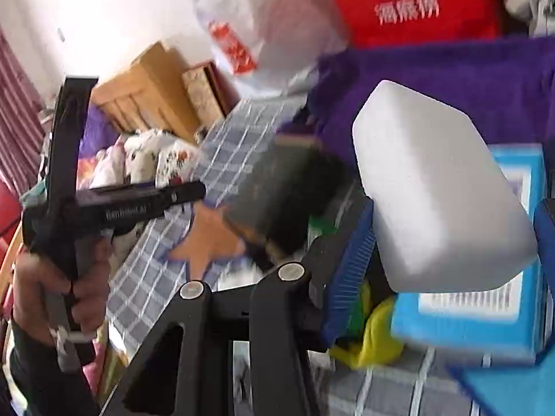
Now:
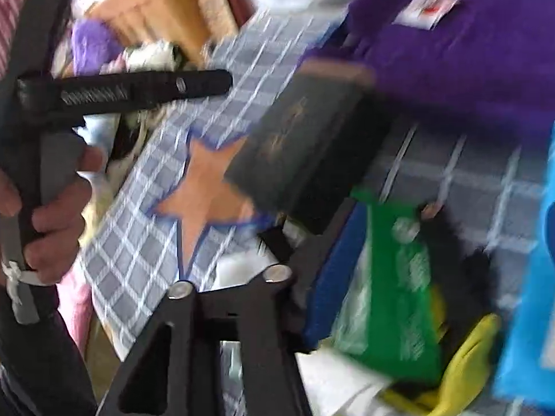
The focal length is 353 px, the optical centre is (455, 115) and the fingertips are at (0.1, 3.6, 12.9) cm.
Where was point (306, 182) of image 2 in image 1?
[280, 218]
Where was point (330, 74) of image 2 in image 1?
[294, 143]
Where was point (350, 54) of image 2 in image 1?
[311, 129]
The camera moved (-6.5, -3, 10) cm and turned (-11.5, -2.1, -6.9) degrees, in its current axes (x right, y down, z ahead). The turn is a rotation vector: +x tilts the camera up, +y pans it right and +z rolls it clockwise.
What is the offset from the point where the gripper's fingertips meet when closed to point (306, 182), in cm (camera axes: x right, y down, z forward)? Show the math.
Same point in image 1: (280, 218)
Lens distortion: too large to triangulate
Depth by eye ~ 20.6 cm
Right of the camera ~ -9.4 cm
Down from the camera ~ 4.3 cm
Offset = (right, down, depth) - fingertips = (-9.4, 4.3, 20.6) - (0.1, 3.6, 12.9) = (-9.5, 0.7, 7.7) cm
Is that point where the fingertips would close? no
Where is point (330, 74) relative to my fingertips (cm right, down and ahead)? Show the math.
Same point in image 1: (294, 143)
Lens distortion: too large to triangulate
Depth by eye ~ 25.6 cm
Right of the camera ~ -9.6 cm
Down from the camera ~ -3.1 cm
Offset = (right, down, depth) - fingertips = (-9.6, -3.1, 25.6) - (0.1, 3.6, 12.9) = (-9.7, -6.7, 12.7) cm
Is that point where the fingertips would close? no
